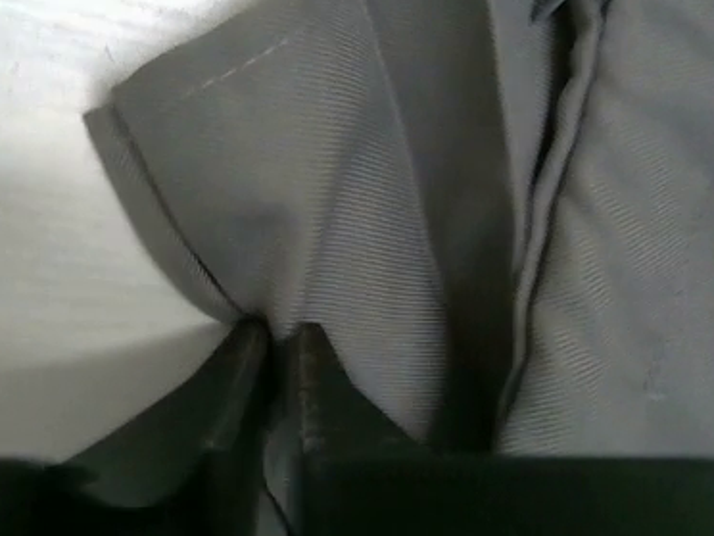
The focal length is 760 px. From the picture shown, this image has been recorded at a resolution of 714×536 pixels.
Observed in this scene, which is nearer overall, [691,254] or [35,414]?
[35,414]

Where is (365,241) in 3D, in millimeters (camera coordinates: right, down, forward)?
(1, -5, 145)

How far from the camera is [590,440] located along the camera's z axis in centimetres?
17.0

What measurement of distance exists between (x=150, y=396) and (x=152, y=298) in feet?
0.140

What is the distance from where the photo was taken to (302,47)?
13.6cm

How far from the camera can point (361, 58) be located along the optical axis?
0.464ft

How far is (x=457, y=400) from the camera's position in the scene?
164 millimetres

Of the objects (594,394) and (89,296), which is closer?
(89,296)

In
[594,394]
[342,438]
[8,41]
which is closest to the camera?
[342,438]

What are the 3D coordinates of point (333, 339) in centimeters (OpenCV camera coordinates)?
(-0.5, 1.3, 14.4)

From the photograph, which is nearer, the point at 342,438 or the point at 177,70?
the point at 342,438

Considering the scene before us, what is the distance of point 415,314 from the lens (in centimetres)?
15.4

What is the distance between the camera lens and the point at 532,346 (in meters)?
0.158

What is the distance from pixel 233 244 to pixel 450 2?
0.063 meters

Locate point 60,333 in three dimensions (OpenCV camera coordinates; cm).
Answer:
(-5.4, 1.2, 13.3)

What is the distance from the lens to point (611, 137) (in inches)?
6.47

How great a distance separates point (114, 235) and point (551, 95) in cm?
9.3

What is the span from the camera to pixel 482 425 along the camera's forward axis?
169mm

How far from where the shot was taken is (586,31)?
15.7cm

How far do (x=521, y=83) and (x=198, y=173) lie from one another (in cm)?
6.8

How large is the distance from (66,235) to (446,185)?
7.4cm

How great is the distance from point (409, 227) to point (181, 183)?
0.046m

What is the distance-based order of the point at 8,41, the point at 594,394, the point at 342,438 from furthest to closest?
the point at 594,394 > the point at 8,41 > the point at 342,438
